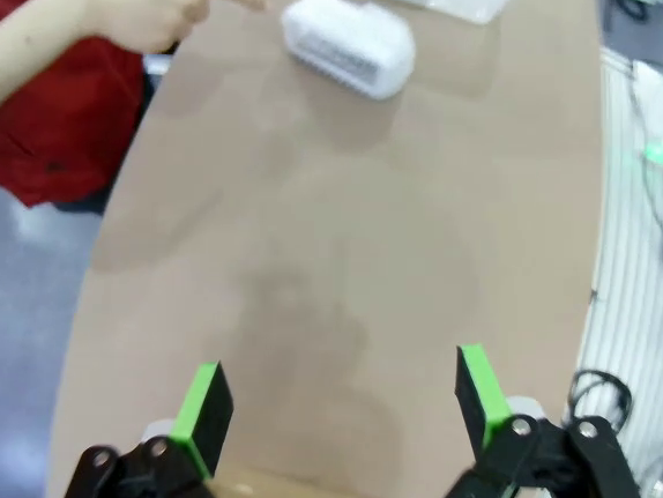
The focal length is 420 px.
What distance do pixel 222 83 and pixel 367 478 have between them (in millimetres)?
494

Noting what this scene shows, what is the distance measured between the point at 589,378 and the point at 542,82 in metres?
0.466

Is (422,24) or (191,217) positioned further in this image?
(422,24)

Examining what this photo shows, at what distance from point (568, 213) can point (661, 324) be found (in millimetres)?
376

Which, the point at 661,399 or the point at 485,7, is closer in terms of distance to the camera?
the point at 485,7

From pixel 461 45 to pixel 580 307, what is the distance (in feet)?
1.238

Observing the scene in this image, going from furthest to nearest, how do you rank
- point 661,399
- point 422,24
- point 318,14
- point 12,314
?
1. point 12,314
2. point 661,399
3. point 422,24
4. point 318,14

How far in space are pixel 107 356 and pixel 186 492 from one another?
41.5 cm

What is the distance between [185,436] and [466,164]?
45.2cm

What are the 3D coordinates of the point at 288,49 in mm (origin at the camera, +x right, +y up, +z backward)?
(-54, 246, -478)

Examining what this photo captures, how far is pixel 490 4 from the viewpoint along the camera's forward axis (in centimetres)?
45.0

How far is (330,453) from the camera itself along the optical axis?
1.383 feet

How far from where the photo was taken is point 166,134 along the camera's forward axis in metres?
0.466

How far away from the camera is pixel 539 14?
52.5cm

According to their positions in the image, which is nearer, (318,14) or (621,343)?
(318,14)

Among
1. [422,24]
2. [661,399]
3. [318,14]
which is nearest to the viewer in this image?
[318,14]

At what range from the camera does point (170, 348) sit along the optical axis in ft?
1.411

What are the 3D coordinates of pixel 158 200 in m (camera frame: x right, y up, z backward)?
(-0.198, 0.055, -0.453)

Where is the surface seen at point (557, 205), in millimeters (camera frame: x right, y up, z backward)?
(285, 55, -477)

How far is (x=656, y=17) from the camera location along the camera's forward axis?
5.372 ft

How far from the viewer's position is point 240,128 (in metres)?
0.471

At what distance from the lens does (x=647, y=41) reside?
1599mm

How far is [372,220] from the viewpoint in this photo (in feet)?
1.515
